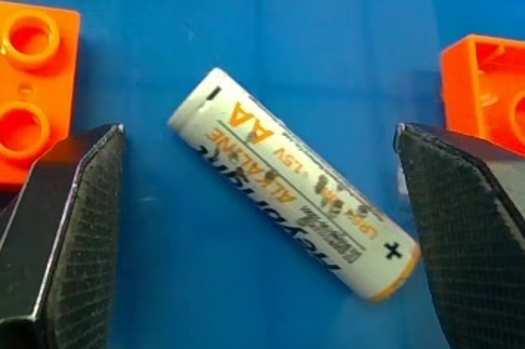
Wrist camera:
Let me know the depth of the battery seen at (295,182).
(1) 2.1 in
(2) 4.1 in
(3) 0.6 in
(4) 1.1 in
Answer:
2
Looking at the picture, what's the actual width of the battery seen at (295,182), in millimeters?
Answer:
14 mm
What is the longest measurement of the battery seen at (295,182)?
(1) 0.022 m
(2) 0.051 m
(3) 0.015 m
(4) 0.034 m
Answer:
2
